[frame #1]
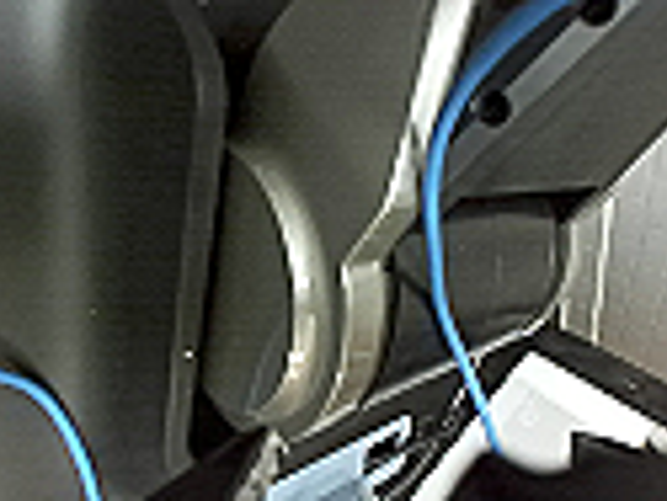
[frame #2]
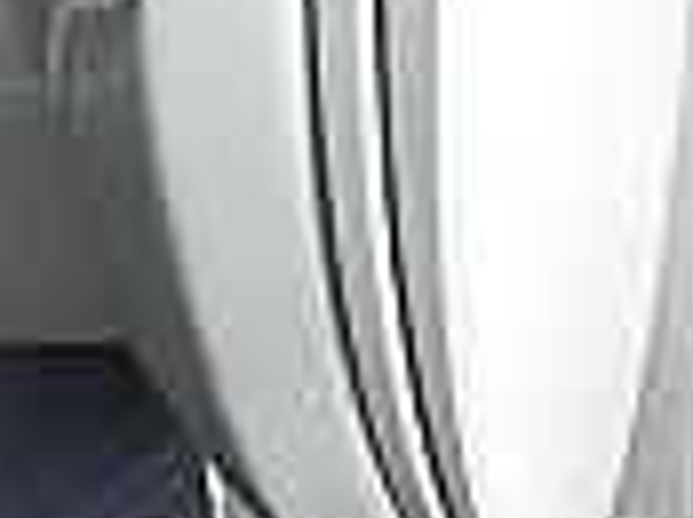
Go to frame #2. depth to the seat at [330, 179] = 22.7cm
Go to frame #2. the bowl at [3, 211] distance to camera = 44.0cm
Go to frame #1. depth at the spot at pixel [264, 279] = 15.7cm
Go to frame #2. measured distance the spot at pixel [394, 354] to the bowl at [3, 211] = 31.1cm
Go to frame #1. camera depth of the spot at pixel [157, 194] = 16.0cm
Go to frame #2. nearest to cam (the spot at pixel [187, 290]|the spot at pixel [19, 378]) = The spot at pixel [187, 290]
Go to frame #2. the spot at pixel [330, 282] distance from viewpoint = 24.2cm
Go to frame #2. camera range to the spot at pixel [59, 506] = 66.2cm
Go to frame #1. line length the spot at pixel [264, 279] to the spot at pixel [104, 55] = 8.7cm
